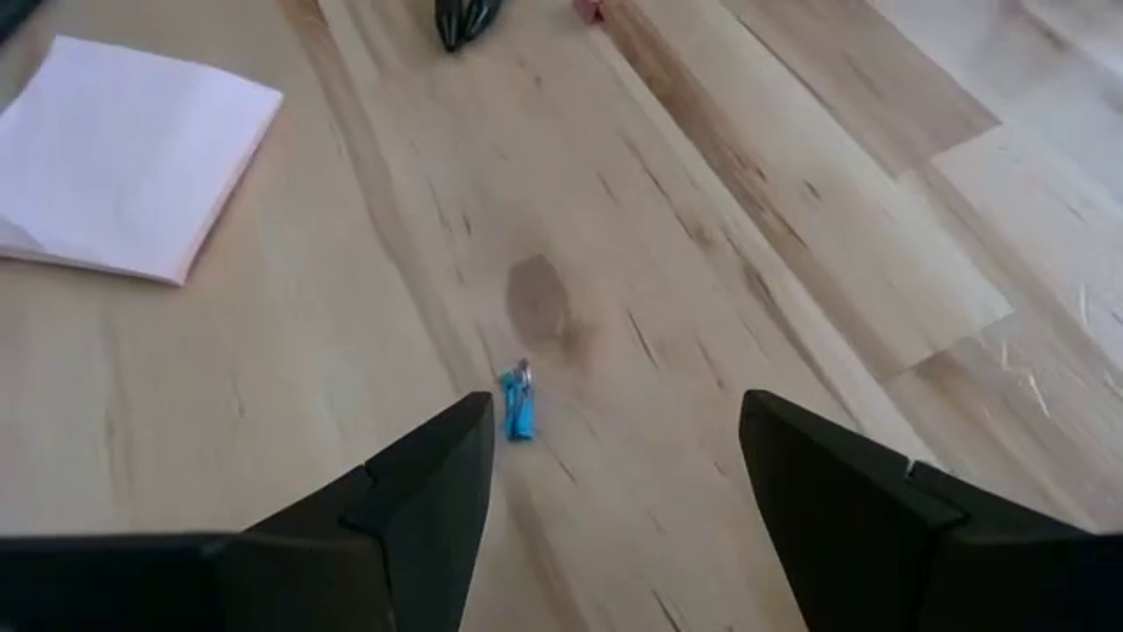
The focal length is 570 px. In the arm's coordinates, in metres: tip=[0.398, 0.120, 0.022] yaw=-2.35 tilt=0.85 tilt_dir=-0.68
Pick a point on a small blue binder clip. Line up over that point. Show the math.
Small blue binder clip: at (518, 404)
Spot straight below the gripper: (630, 452)
Offset right in the image ≈ -0.027 m
Offset up in the image ≈ 0.011 m
Image right, in the arm's axes = (cos(yaw), sin(yaw)) = (cos(-2.35), sin(-2.35)) = (-0.703, -0.711)
Image up, in the arm's axes = (-sin(yaw), cos(yaw)) = (0.711, -0.703)
Move = offset right × image right + offset up × image up = -0.027 × (-0.703, -0.711) + 0.011 × (0.711, -0.703) = (0.027, 0.011) m
Target = tip + move = (0.398, 0.120) + (0.027, 0.011) = (0.425, 0.131) m
Length of the move = √(0.027² + 0.011²) = 0.029 m
Already lined up (within 0.02 m)? 0.029 ≥ 0.02, so no
